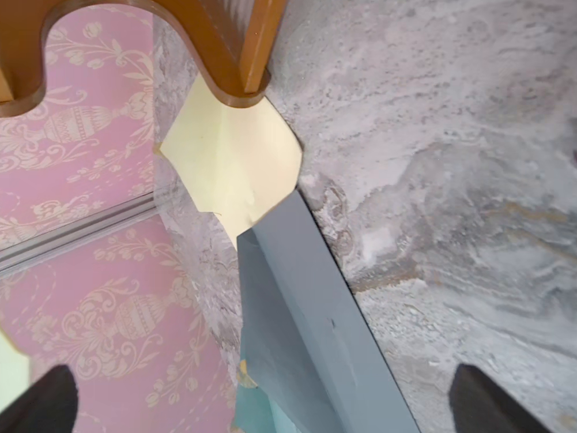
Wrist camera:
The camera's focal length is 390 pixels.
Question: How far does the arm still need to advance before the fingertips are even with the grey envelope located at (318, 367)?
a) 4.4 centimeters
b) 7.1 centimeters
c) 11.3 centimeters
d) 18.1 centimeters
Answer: d)

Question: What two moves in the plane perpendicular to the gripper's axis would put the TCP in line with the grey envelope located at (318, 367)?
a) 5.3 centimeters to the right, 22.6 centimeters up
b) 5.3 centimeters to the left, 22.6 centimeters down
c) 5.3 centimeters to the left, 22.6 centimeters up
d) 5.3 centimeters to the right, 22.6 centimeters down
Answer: d)

